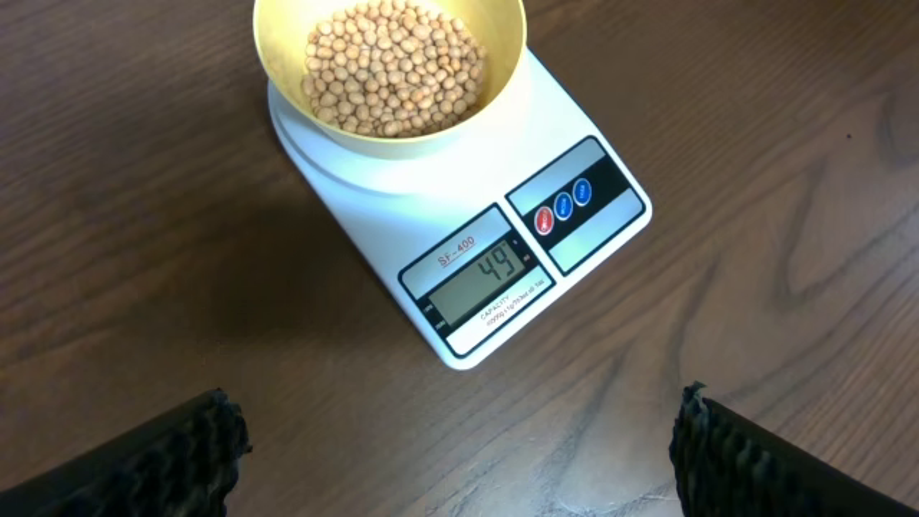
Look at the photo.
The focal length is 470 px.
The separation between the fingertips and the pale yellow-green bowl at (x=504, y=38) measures one hundred eighty-nine millimetres.
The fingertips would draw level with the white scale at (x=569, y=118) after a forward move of two hundred eight millimetres.
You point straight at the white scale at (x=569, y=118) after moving sixty-one millimetres to the right and twenty-seven millimetres up.
